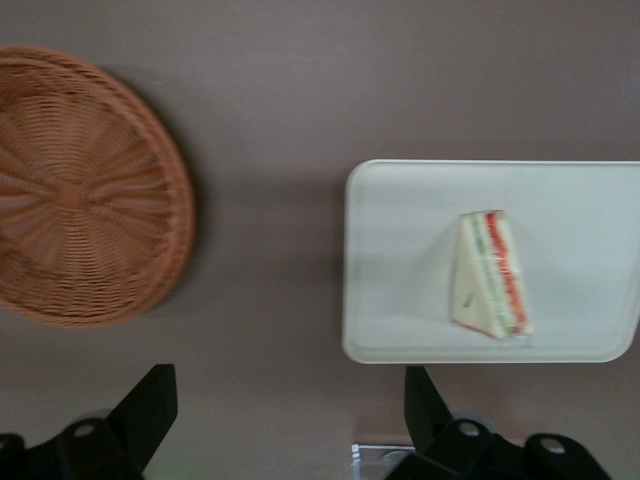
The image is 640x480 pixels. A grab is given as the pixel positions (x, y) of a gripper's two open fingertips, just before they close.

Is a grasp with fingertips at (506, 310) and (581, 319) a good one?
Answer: No

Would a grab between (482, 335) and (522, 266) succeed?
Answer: No

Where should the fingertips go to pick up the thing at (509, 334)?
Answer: [[461, 333], [539, 297]]

